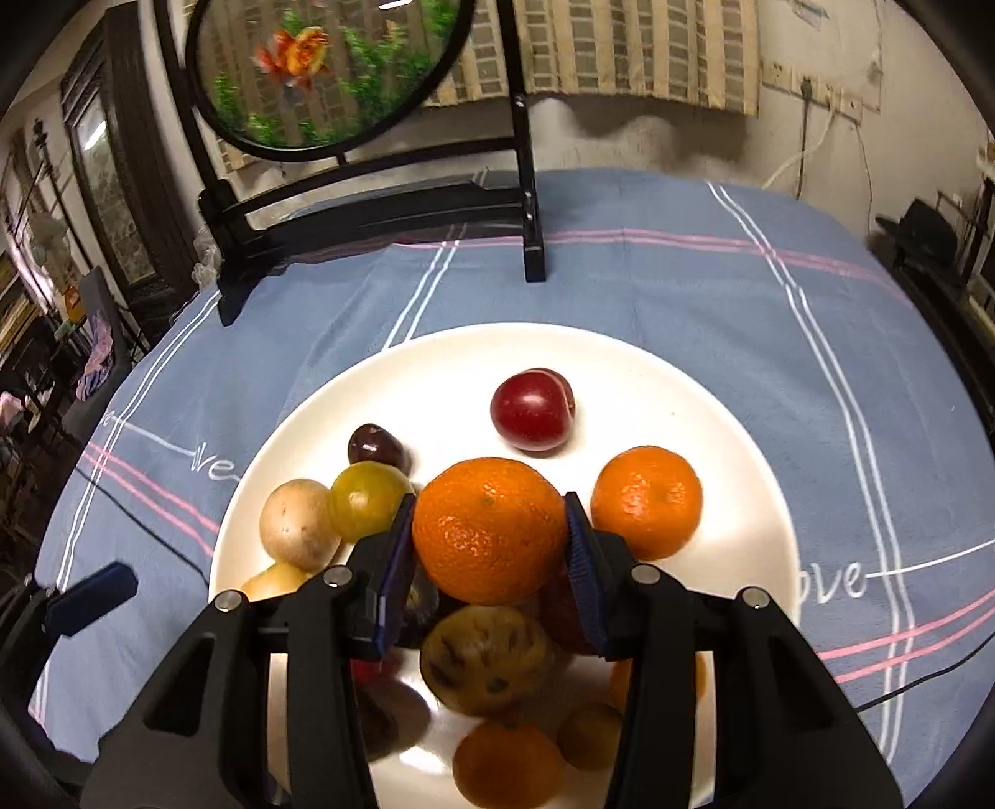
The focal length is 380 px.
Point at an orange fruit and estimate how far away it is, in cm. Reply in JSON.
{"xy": [489, 529], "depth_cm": 9.3}
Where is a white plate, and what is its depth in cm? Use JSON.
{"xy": [430, 389], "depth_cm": 20.6}
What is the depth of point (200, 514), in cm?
17.7
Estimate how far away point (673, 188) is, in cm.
36.2
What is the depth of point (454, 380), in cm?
20.6
